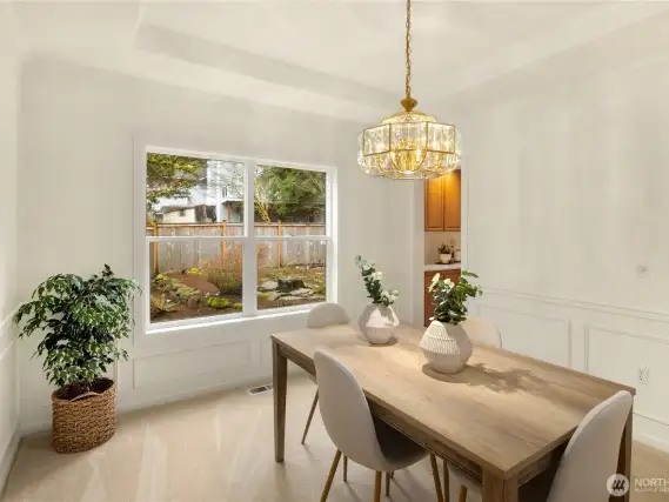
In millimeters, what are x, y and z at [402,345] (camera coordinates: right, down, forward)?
(377, 520, 2117)

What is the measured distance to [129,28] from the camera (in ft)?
7.38

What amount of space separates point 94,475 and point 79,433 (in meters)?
0.33

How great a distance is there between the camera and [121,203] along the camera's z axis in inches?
113

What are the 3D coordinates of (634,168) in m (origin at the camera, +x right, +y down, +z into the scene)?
(1.99, -0.54, 2.52)

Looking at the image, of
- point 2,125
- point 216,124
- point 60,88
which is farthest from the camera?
point 216,124

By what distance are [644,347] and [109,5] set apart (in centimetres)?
378

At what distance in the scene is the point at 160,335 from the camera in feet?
9.94

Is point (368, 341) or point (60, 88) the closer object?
point (368, 341)

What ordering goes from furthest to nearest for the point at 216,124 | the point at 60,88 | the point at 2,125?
the point at 216,124
the point at 60,88
the point at 2,125

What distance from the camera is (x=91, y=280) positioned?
247 centimetres

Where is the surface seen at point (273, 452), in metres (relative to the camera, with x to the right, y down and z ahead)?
(-0.37, 1.24, 2.37)

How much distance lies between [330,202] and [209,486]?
2650mm

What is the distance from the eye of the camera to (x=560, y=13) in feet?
7.28

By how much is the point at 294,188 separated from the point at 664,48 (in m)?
2.88

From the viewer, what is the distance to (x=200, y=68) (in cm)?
271

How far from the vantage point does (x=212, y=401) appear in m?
3.07

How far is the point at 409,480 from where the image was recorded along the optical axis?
2089 millimetres

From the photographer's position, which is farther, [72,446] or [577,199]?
[577,199]

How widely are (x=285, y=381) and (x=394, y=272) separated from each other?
7.45 ft

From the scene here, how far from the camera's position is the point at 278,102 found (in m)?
3.34

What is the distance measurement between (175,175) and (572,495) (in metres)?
3.21
